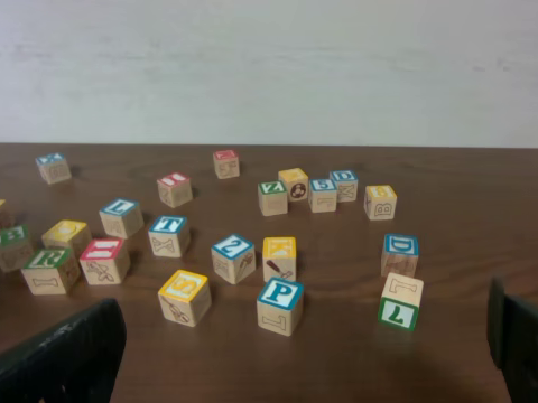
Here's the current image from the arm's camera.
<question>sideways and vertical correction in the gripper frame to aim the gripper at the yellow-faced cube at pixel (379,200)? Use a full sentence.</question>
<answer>It's 3.4 inches to the right and 4.2 inches down in the gripper's frame.</answer>
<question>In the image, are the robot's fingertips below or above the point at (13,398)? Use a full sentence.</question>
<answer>The robot's fingertips appear above the point at (13,398) in the image.</answer>
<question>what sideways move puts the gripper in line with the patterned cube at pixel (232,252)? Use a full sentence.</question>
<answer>Lining my fingers up with the patterned cube at pixel (232,252) takes a sideways move of 2.6 inches to the left.</answer>
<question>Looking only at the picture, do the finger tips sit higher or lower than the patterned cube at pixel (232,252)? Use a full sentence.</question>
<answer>In the picture, the finger tips appear lower than the patterned cube at pixel (232,252).</answer>
